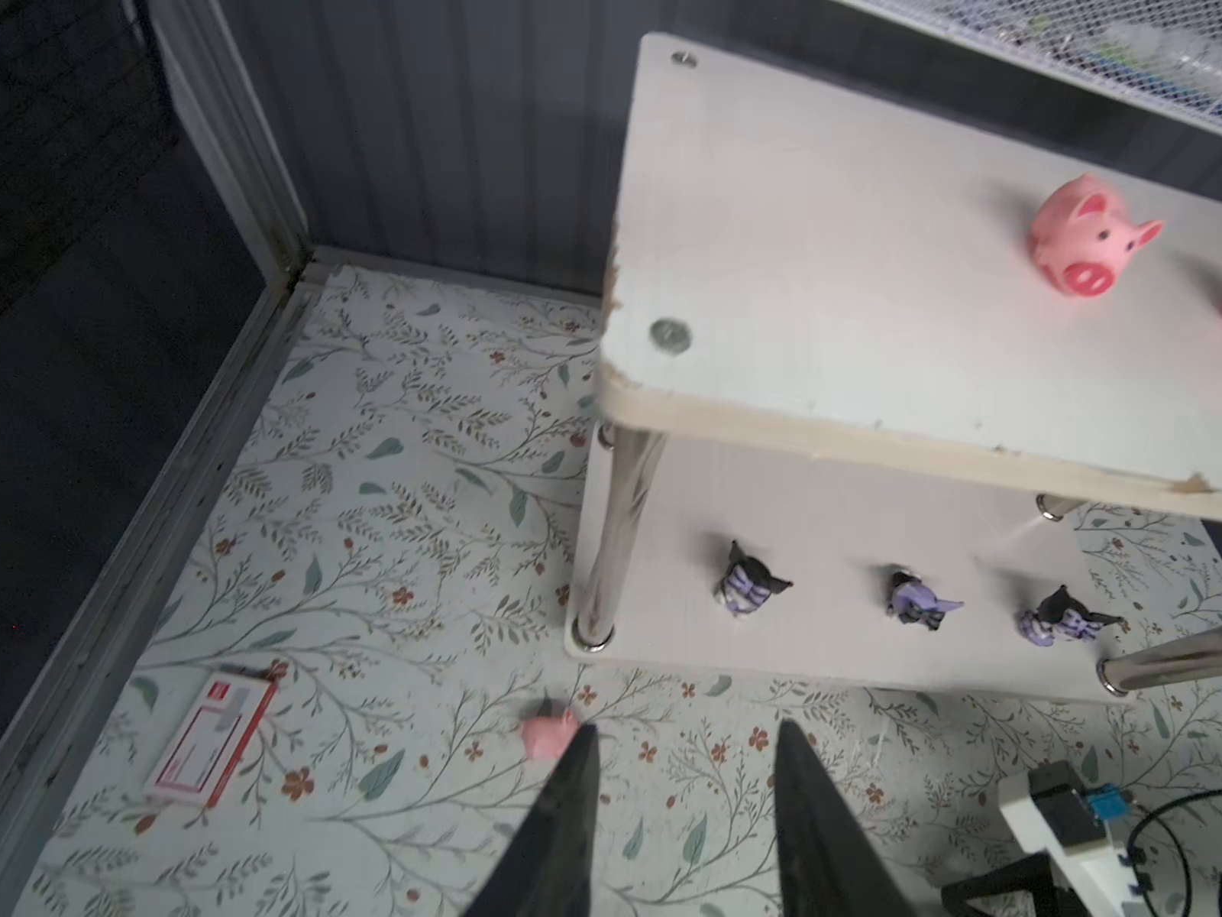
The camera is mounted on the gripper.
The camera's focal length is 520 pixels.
**How far is it from the pig at (549,733) over to the red-and-white card at (210,733)? Measure in centimeters.**
approximately 21.8 cm

